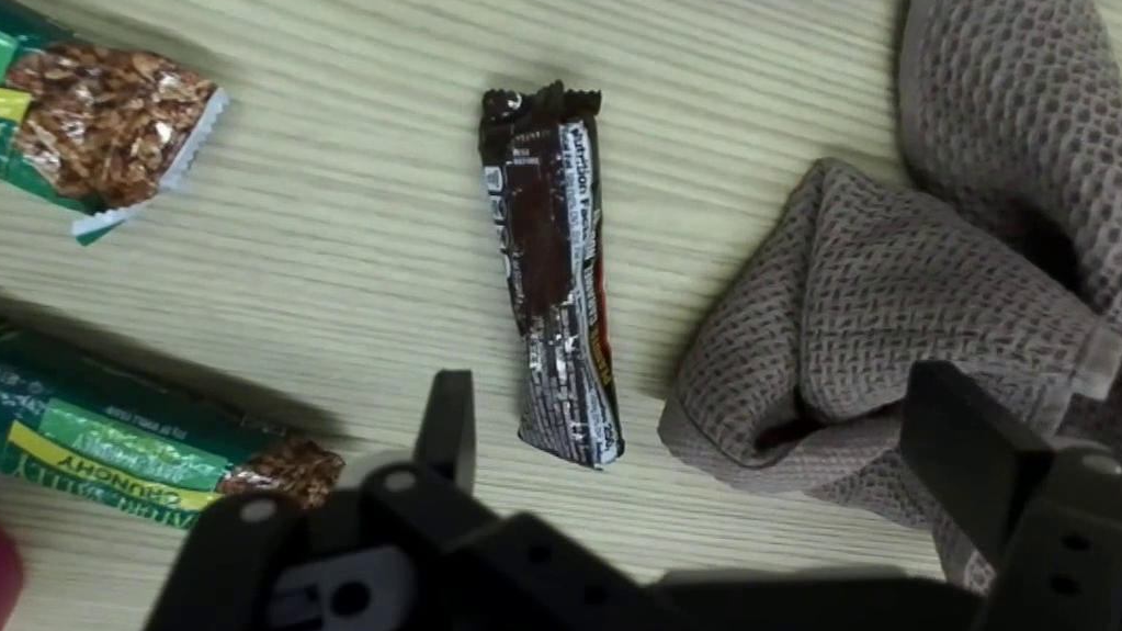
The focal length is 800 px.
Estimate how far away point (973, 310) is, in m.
0.21
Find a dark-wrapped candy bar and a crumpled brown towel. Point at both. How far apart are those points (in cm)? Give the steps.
Dark-wrapped candy bar: at (554, 271), depth ≈ 23.4 cm
Crumpled brown towel: at (939, 294), depth ≈ 21.9 cm
Difference in the image plane ≈ 10.5 cm
Depth difference = 23.4 - 21.9 = 1.5 cm
Total distance = √(difference in the image plane² + depth difference²) = √(10.5² + 1.5²) = 10.6 cm
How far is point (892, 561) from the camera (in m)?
0.34
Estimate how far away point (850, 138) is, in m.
0.26
